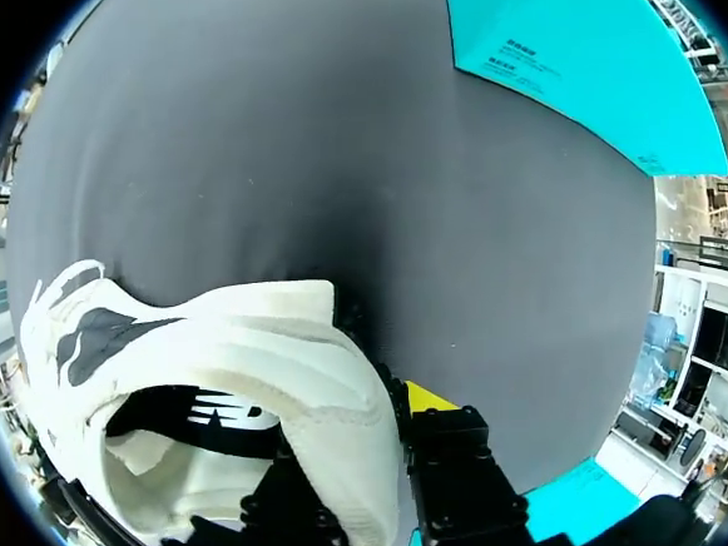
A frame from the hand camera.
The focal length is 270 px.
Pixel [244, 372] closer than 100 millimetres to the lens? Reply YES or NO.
YES
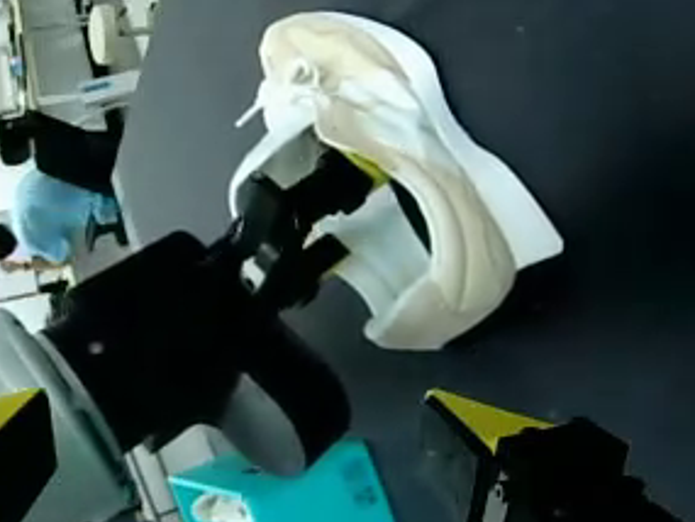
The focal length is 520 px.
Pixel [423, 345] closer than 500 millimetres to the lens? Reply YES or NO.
YES
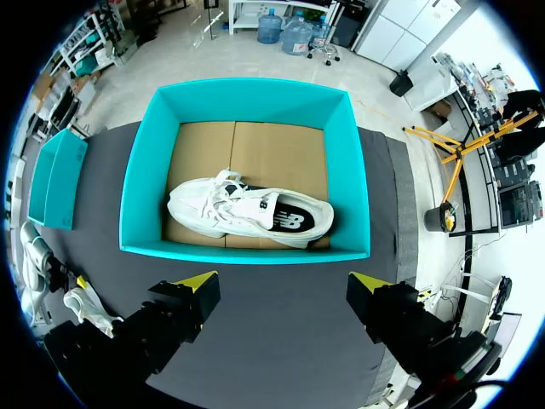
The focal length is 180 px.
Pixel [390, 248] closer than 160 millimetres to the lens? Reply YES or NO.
NO
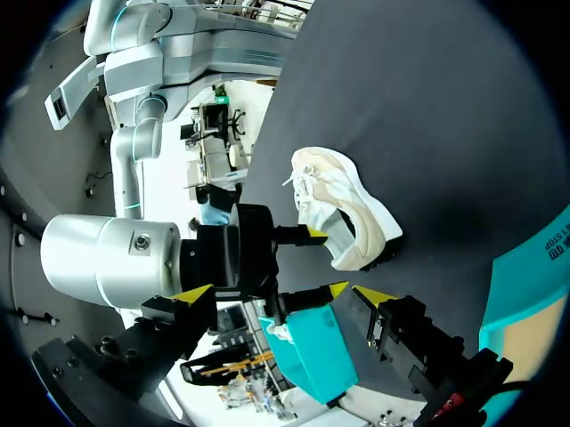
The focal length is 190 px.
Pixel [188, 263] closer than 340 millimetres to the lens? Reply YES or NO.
YES
